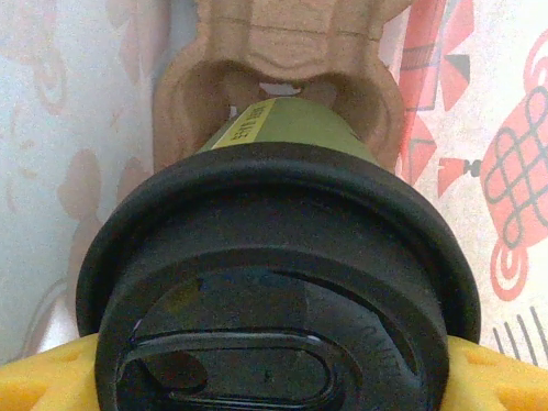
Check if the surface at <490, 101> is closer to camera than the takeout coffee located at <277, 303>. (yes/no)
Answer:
No
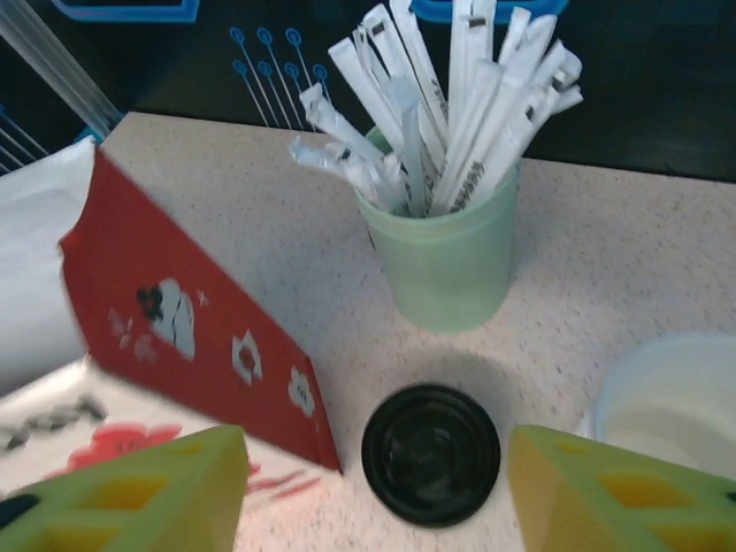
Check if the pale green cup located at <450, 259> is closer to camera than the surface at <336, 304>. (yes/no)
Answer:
Yes
